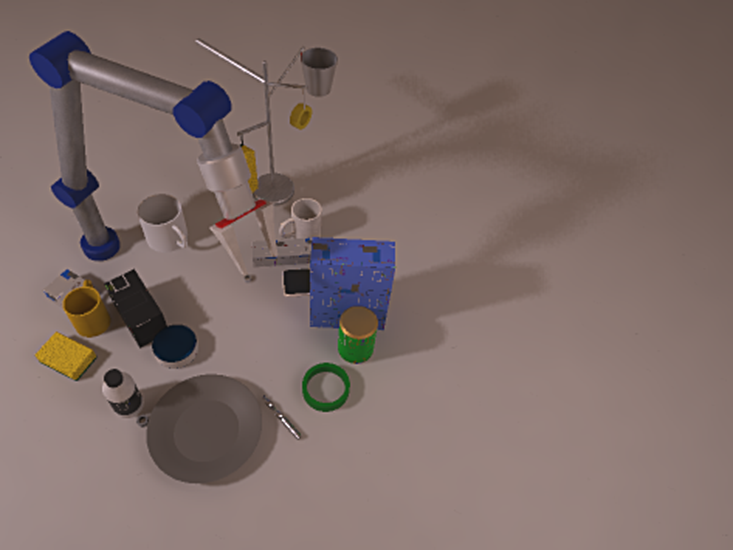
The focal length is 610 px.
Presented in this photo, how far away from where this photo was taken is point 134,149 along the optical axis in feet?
5.070

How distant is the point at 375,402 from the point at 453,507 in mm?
236

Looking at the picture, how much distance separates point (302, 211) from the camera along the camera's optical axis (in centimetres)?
140.7

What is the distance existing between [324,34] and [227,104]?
3.636 ft

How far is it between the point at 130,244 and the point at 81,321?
0.823ft

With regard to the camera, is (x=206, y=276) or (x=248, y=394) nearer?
(x=248, y=394)

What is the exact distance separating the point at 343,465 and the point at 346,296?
31.2cm

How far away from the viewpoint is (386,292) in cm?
117.2

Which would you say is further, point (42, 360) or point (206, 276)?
point (206, 276)

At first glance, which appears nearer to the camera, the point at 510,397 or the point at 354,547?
the point at 354,547

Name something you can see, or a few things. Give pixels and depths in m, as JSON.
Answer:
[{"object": "can", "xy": [175, 346], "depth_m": 1.195}, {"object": "sponge", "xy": [65, 357], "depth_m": 1.169}, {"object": "box", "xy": [349, 278], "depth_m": 1.135}]

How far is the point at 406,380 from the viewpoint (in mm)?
1228

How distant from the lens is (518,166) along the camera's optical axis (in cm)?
161.1

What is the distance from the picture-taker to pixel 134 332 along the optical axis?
1175 mm

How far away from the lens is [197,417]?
3.765ft

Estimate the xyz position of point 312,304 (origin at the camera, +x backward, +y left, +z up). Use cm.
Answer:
(-121.0, 10.7, -5.8)

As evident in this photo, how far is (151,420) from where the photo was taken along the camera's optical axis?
111.7cm

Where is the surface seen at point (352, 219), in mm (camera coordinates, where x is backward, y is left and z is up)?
(-1463, 33, 134)
